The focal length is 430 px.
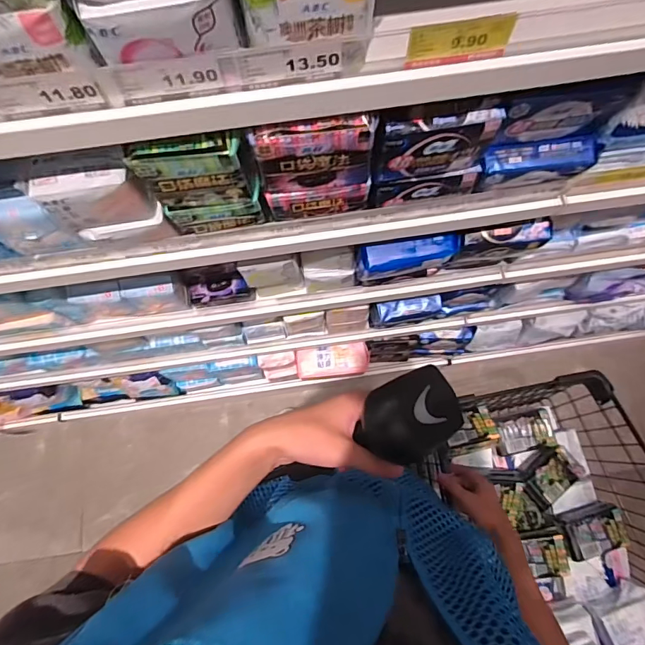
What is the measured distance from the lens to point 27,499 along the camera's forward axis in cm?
163.4

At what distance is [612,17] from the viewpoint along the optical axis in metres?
0.408

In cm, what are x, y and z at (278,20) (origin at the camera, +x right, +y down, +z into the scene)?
(-3.4, -23.3, 35.1)

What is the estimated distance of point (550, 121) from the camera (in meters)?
0.521

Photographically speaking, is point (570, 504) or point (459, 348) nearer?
point (570, 504)

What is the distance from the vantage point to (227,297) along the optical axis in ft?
2.814

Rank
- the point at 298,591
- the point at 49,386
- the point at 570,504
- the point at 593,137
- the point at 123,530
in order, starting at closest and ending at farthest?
the point at 298,591, the point at 123,530, the point at 593,137, the point at 570,504, the point at 49,386

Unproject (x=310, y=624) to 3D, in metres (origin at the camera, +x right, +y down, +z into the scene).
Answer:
(-0.006, 0.154, 0.214)

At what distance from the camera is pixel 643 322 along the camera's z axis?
4.349 ft

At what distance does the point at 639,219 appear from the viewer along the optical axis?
0.827 metres

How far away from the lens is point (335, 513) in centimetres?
33.6

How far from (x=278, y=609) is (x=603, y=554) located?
86.1cm

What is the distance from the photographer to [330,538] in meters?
0.290

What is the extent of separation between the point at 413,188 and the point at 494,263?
42.3 cm

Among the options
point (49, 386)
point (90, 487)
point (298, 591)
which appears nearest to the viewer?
point (298, 591)

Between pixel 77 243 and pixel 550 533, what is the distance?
0.931 meters

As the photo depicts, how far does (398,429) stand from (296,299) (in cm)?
56.8

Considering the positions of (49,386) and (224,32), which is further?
(49,386)

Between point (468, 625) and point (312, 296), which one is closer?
point (468, 625)

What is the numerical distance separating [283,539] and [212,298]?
613mm

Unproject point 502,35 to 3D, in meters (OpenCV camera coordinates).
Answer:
(0.155, -0.246, 0.383)

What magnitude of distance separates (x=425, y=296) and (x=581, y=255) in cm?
32.7

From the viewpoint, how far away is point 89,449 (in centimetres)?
164.1
